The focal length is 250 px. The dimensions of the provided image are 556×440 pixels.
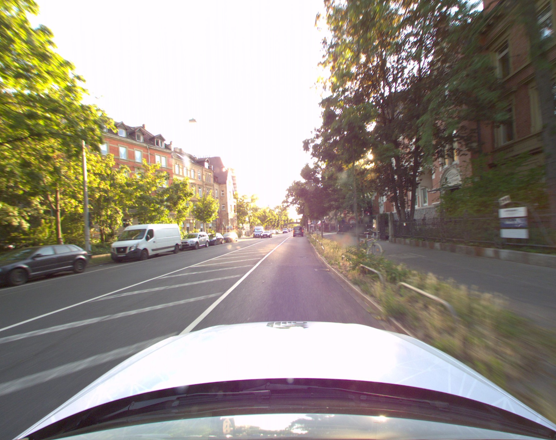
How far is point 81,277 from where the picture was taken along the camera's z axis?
992 cm

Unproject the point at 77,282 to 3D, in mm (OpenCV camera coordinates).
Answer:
(-7022, 2160, 8822)

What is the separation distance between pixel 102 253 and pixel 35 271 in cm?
1183

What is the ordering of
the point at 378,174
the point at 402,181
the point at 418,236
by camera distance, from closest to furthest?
1. the point at 418,236
2. the point at 402,181
3. the point at 378,174

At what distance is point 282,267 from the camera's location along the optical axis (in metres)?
9.87

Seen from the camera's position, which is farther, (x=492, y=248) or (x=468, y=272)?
(x=492, y=248)

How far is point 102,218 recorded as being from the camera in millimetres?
24281

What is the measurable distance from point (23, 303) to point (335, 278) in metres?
8.05

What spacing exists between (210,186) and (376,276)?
55.8m

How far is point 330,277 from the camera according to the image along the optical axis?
778 cm

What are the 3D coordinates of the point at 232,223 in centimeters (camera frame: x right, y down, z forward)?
(-1191, 85, 6681)

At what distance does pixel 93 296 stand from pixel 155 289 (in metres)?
1.41

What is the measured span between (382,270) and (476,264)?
2.93 meters

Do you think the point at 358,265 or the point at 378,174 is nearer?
the point at 358,265

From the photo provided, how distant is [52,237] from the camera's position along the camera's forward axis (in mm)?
19131

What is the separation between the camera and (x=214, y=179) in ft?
200

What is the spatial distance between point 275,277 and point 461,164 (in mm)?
15311

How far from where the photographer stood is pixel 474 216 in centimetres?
966

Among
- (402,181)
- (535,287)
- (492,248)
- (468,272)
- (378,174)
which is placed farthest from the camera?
(378,174)

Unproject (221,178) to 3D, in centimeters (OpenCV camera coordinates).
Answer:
(-1446, -1062, 6489)

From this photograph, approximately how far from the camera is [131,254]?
15589 mm

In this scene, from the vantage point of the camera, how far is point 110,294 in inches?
247
